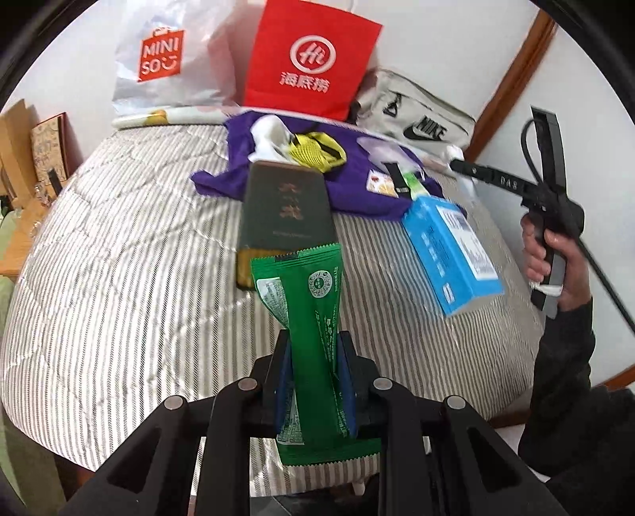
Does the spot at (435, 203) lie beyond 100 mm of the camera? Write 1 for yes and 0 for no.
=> 1
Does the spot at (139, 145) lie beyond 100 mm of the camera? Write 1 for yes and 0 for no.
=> 1
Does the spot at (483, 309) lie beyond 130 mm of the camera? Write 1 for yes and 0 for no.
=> 1
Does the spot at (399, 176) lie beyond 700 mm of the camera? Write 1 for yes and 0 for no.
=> 0
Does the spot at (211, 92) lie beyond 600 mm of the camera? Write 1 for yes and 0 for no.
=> 0
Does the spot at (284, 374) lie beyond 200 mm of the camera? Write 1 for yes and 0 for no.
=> 0
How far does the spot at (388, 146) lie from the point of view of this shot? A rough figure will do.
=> 409 mm
